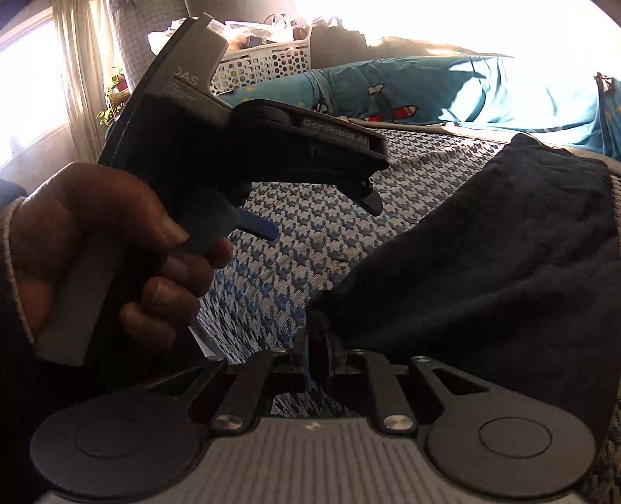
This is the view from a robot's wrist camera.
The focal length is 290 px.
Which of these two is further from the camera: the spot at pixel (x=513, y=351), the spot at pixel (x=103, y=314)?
The spot at pixel (x=513, y=351).
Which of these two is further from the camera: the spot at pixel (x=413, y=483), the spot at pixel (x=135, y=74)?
The spot at pixel (x=135, y=74).
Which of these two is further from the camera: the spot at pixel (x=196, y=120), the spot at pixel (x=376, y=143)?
The spot at pixel (x=376, y=143).
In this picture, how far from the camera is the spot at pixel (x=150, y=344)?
11.0 centimetres.
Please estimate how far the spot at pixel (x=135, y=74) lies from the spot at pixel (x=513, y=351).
159.6 centimetres.
